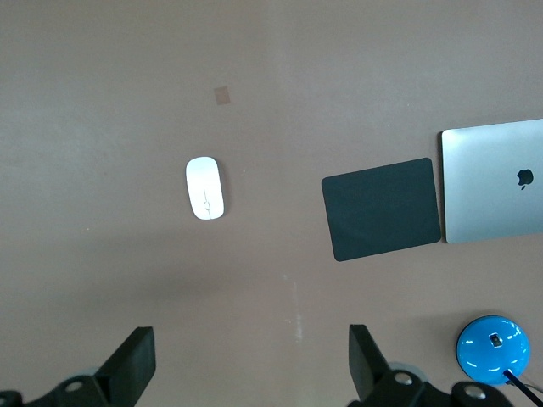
From the lens, the white mouse is about 577 millimeters away.
Physically, the white mouse is about 111 millimeters in length.
The width across the white mouse works out to 55 millimeters.
